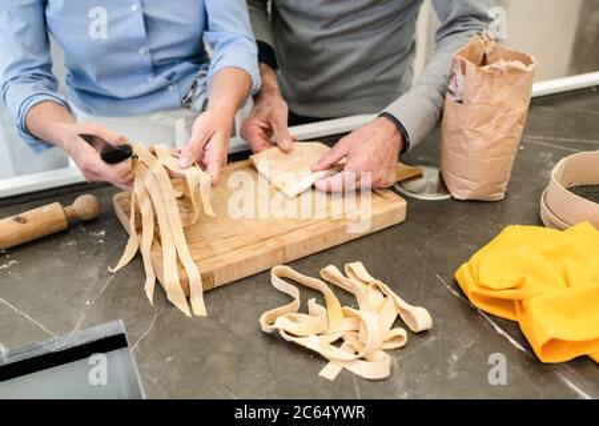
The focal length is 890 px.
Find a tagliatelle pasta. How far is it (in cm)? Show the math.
Position in the image: (345, 320)
Endpoints: (265, 312), (427, 329)
Span in pixels = sqrt((427 - 265)**2 + (329 - 312)**2) = 163 px
Actual span ~ 18.3 cm
Depth = focal length * actual span / span in pixels = 890 * 18.3 / 163 = 99.9 cm
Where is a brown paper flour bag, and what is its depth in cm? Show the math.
Position in the image: (483, 117)
Endpoints: (470, 199), (497, 41)
Span in pixels = sqrt((497 - 470)**2 + (199 - 41)**2) = 160 px
Actual span ~ 20.9 cm
Depth = focal length * actual span / span in pixels = 890 * 20.9 / 160 = 116.3 cm
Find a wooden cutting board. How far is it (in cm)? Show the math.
Position in the image: (270, 228)
Endpoints: (127, 230), (403, 209)
Span in pixels = sqrt((403 - 127)**2 + (230 - 209)**2) = 277 px
Actual span ~ 35.4 cm
Depth = focal length * actual span / span in pixels = 890 * 35.4 / 277 = 113.7 cm
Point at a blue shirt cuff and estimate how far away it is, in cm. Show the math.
Position in the image: (25, 111)
Endpoints: (27, 144), (45, 93)
Span in pixels = sqrt((45 - 27)**2 + (144 - 93)**2) = 54 px
Actual span ~ 7.5 cm
Depth = focal length * actual span / span in pixels = 890 * 7.5 / 54 = 123.6 cm
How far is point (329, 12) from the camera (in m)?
1.414
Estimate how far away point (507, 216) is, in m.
1.195
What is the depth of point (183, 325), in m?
1.014
